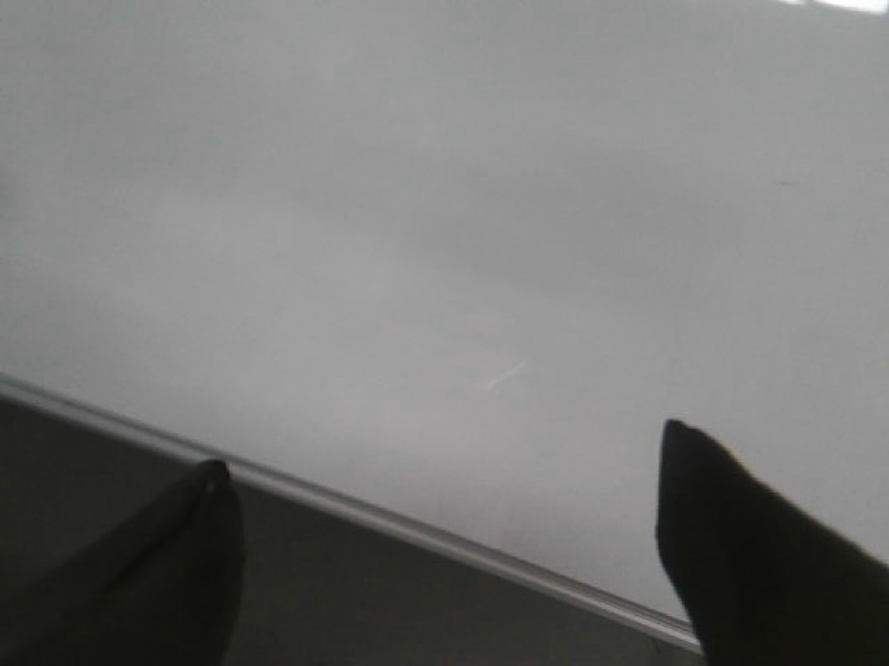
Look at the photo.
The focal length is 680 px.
i need the depth for the whiteboard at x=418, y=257
In mm, please. A rough figure will do.
Around 340 mm.
In which lateral direction, left or right, does the whiteboard sit relative to the gripper?
From what I can see, left.
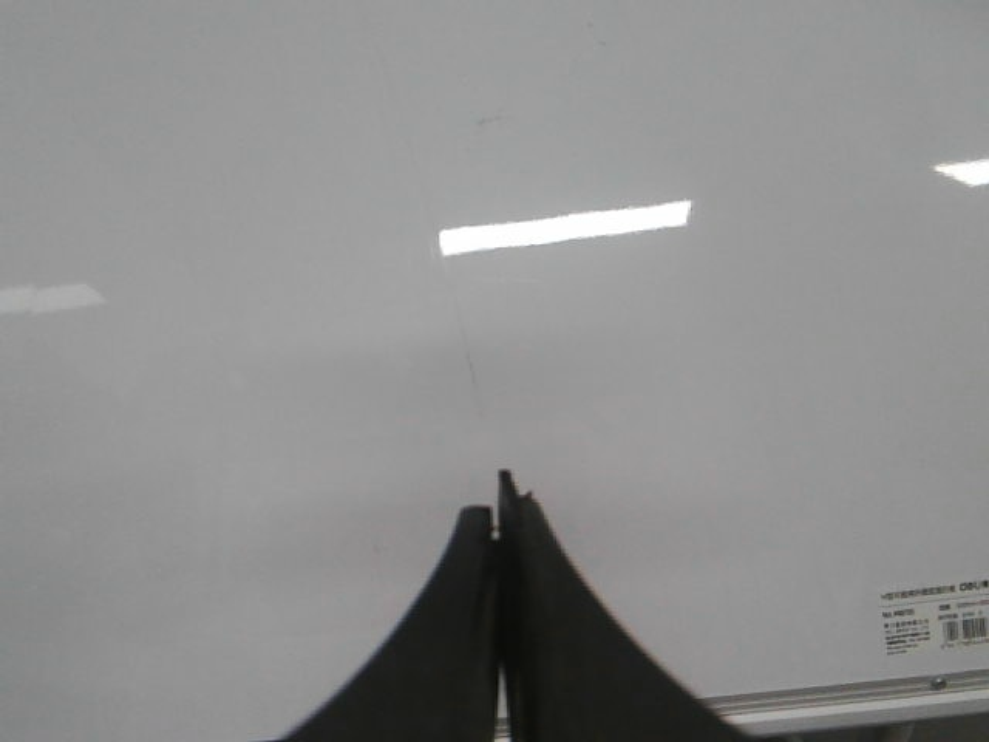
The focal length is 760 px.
i need the depth for the printed label
In mm, please. A rough figure will do.
Around 313 mm.
In which lateral direction, left or right, does the printed label sit relative to the gripper?
From what I can see, right.
